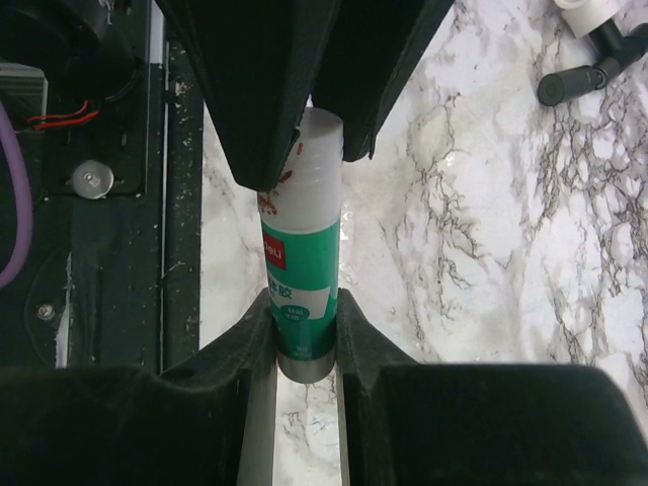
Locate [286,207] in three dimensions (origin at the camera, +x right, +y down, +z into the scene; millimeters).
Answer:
(-8, -8, 82)

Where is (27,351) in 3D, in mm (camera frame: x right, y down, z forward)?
(-211, 75, 277)

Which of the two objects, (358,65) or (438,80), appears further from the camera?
(438,80)

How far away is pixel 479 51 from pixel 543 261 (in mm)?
199

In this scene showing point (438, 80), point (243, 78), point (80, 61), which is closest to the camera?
point (243, 78)

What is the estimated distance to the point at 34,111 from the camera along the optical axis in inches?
11.87

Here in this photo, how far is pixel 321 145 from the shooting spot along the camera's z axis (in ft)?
0.246

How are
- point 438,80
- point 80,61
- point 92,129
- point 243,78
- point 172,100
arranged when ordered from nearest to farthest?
point 243,78 → point 80,61 → point 92,129 → point 172,100 → point 438,80

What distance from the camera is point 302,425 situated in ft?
0.971

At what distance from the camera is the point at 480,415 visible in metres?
0.030

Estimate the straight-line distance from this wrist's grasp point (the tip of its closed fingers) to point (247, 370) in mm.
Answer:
75

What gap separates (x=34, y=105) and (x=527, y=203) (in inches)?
16.09

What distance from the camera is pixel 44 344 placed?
0.913 feet

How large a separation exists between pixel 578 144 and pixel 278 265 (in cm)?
37.3

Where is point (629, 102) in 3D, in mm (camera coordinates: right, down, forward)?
(289, -137, 374)

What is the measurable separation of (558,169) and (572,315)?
5.10 inches

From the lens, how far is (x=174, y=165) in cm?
32.2

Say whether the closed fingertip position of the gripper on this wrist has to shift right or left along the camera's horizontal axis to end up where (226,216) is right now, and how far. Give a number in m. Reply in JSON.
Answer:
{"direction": "left", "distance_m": 0.073}

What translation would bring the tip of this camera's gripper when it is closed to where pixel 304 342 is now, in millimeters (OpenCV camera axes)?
(-1, 8, -37)

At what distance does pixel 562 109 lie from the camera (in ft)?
1.192

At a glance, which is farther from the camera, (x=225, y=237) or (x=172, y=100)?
(x=172, y=100)

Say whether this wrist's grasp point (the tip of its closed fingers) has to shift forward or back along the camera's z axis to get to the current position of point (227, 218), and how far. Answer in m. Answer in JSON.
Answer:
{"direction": "forward", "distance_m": 0.160}

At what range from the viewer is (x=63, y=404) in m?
0.031

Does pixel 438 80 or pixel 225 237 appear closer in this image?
pixel 225 237

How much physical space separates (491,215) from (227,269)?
0.737ft

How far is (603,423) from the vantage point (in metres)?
0.030

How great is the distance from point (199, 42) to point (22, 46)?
0.237 m
